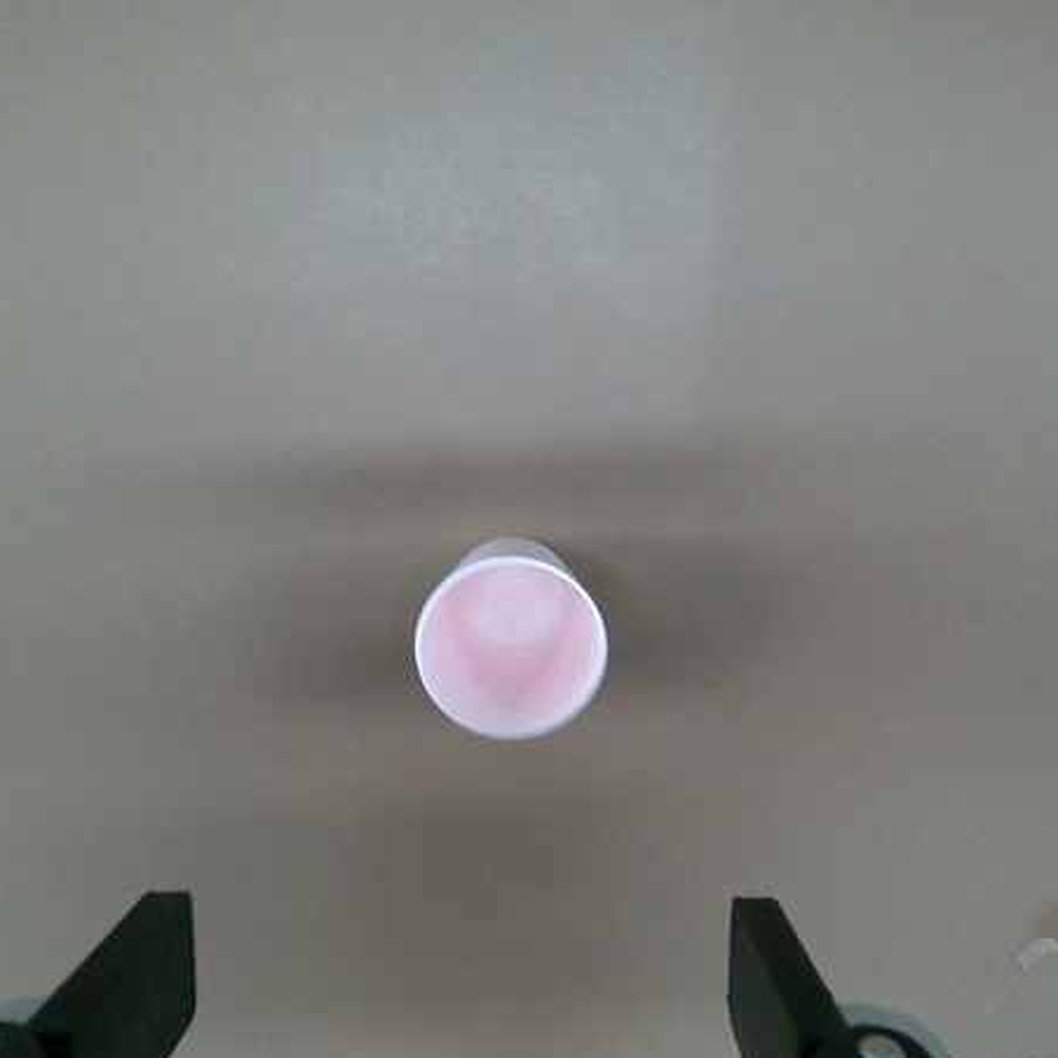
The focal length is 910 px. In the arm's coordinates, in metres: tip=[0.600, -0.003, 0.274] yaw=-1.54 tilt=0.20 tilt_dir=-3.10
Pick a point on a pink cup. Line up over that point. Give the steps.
Pink cup: pixel (512, 646)
Spot straight below the gripper: (497, 544)
Gap right in the picture ≈ 0.005 m
Gap up in the picture ≈ -0.055 m
Picture right, in the arm's axes = (cos(yaw), sin(yaw)) = (cos(-1.54), sin(-1.54)) = (0.031, -1.000)
Picture up, in the arm's axes = (-sin(yaw), cos(yaw)) = (1.000, 0.031)
Move = gap right × picture right + gap up × picture up = 0.005 × (0.031, -1.000) + (-0.055) × (1.000, 0.031) = (-0.055, -0.007) m
Goal = tip + move = (0.600, -0.003) + (-0.055, -0.007) = (0.545, -0.010) m
Length of the move = √((-0.055)² + (-0.007)²) = 0.055 m
Lined up before moving (within 0.02 m)? 0.055 ≥ 0.02, so no
